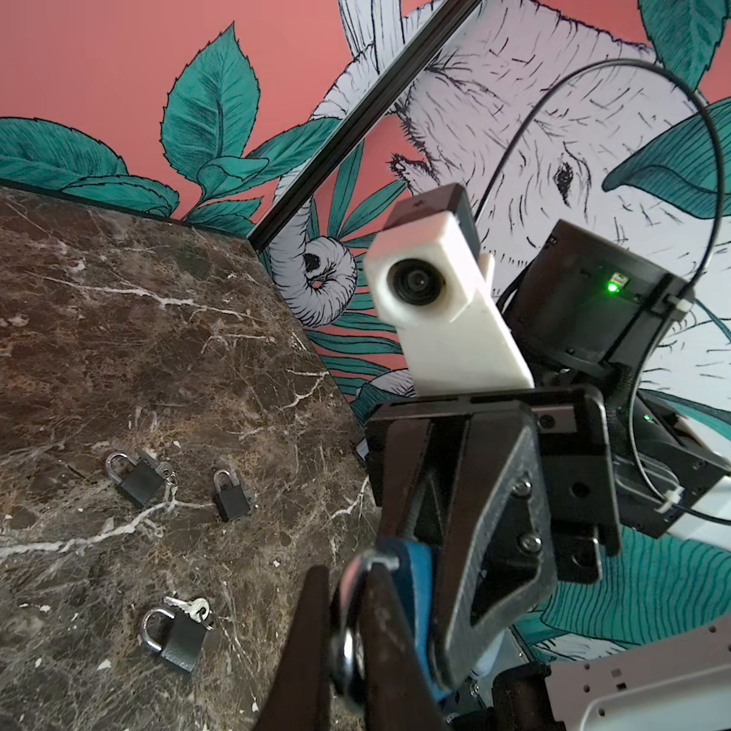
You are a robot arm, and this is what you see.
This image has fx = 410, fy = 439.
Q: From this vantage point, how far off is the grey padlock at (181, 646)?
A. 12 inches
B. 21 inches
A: A. 12 inches
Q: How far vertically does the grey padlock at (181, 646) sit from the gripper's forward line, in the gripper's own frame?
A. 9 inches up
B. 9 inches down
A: B. 9 inches down
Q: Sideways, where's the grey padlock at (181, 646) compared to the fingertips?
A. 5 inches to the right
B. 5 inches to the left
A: B. 5 inches to the left
